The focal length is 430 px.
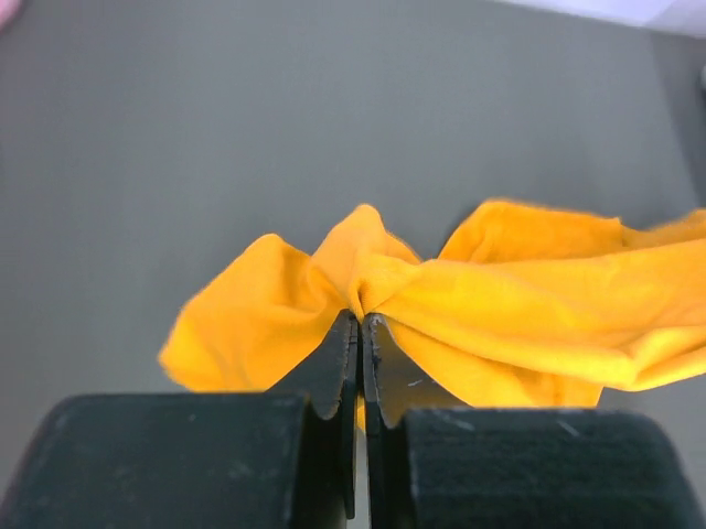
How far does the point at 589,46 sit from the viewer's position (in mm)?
532

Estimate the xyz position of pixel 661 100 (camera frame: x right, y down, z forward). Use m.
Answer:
(0.378, -0.205, 0.532)

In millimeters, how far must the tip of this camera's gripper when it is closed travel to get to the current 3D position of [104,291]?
260

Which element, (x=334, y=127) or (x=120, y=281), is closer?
(x=120, y=281)

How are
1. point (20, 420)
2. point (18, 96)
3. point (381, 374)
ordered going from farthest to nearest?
point (18, 96) > point (20, 420) > point (381, 374)

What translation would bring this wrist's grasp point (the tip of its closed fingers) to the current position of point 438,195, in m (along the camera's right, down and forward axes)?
(0.076, -0.086, 0.266)

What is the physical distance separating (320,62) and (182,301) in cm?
27.2

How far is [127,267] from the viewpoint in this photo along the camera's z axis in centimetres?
33.2

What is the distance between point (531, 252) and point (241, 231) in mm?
263

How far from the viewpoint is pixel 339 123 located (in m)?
0.415

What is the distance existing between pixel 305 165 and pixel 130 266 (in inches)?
6.64

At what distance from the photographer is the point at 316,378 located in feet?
0.285

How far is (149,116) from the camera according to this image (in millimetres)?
375

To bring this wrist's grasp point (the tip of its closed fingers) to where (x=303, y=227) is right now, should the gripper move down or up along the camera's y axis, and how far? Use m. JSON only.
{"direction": "up", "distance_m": 0.052}

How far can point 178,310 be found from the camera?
0.330 meters

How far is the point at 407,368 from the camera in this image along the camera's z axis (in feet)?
0.304

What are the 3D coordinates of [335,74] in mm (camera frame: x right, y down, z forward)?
(-23, -193, 433)

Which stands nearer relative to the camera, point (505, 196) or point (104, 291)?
point (104, 291)

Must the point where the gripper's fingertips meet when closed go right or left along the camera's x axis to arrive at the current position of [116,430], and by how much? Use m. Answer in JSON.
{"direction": "left", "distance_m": 0.020}

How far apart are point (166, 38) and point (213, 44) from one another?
43 millimetres

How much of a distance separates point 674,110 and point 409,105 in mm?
355

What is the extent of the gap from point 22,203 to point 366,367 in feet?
1.174

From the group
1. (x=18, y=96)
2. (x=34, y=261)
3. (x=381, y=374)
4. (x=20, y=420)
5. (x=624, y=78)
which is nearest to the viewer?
(x=381, y=374)

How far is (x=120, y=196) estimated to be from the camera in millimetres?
348

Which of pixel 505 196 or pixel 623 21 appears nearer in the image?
pixel 505 196

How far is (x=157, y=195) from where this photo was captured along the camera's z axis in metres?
0.355

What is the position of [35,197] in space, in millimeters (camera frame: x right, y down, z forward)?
(-252, -53, 333)
